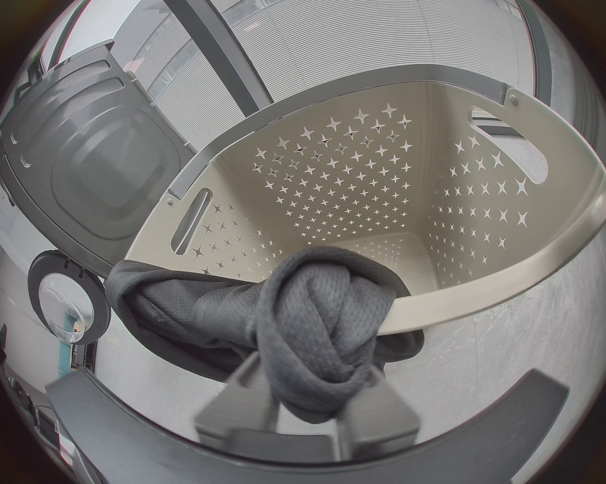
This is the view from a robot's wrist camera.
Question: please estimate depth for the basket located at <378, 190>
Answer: 0.274 m

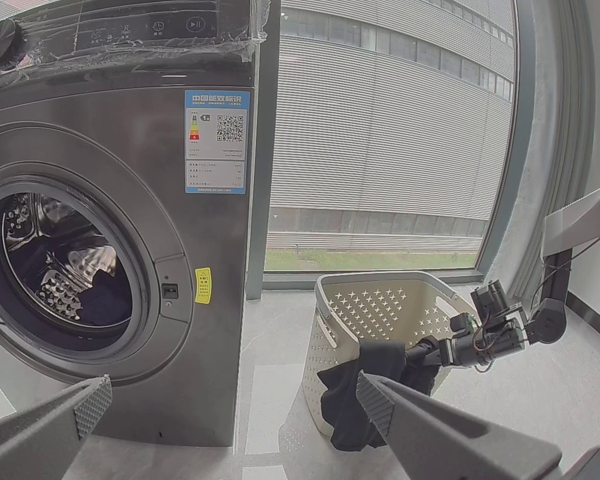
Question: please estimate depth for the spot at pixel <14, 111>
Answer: 0.168 m

